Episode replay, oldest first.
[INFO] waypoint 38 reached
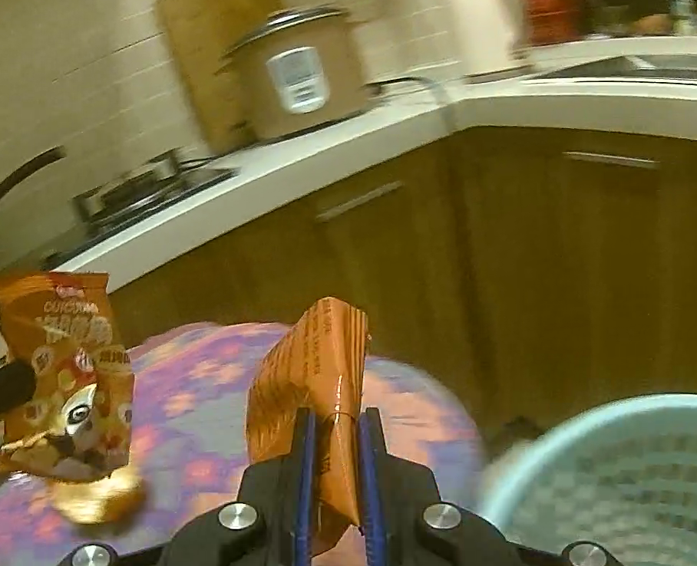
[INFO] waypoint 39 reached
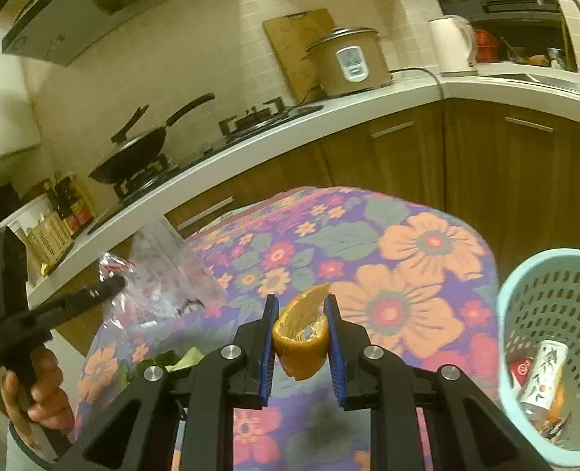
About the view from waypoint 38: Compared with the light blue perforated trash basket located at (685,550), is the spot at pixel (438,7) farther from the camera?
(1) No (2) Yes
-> 2
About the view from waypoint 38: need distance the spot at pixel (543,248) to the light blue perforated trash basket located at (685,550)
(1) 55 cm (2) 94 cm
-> 1
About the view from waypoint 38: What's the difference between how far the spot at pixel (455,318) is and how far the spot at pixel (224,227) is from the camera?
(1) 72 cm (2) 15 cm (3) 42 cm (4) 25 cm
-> 4
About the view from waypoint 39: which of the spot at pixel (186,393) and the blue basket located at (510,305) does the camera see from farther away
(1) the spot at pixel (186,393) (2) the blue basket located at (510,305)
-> 2
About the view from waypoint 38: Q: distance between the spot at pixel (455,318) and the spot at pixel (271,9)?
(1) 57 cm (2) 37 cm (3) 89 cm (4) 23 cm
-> 3
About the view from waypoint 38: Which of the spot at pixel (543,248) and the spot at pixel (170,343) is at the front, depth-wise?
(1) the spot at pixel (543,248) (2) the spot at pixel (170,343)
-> 2
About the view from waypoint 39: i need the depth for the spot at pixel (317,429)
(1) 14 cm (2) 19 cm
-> 1
